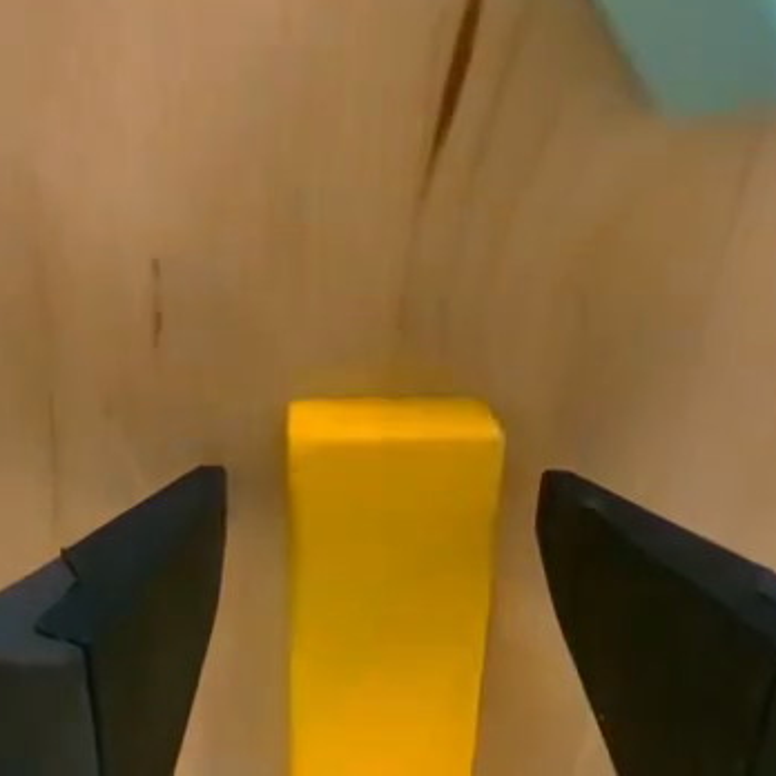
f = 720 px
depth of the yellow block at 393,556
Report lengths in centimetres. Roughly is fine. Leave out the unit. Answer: 10
